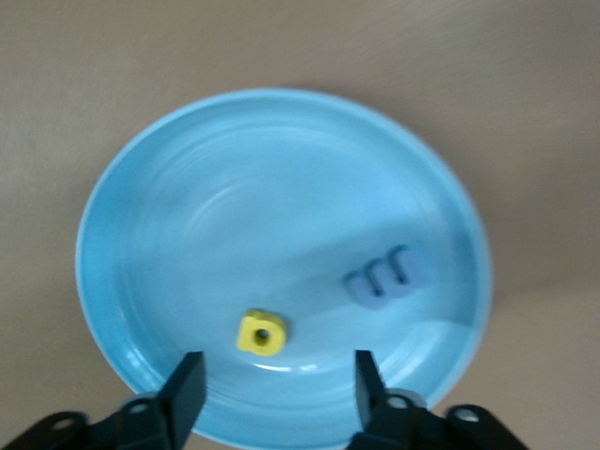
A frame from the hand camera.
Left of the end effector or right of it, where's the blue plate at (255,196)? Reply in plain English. For alignment with the blue plate at (255,196), the direction of travel is left.
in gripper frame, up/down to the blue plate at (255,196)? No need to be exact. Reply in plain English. The gripper-frame vertical offset from the gripper line to the blue plate at (255,196) comes out to 8 centimeters up.
